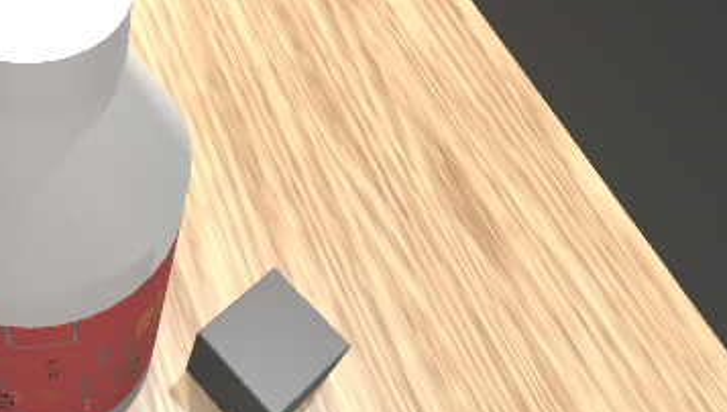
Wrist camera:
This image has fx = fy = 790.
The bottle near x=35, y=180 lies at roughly twelve centimetres from the camera.
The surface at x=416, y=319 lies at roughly twenty-six centimetres from the camera.
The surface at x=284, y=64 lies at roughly thirty centimetres from the camera.
